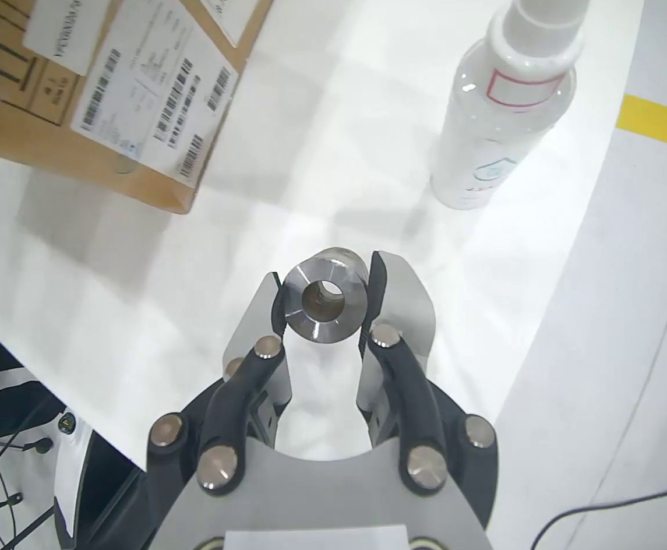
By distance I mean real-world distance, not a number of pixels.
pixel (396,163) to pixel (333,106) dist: 6.8 cm
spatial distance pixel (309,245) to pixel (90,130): 14.4 cm
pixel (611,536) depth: 60.2 cm
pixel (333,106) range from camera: 20.6 cm
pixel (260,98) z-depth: 22.2 cm
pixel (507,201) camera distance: 17.5 cm
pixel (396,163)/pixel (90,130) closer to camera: pixel (90,130)
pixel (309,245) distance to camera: 21.0 cm
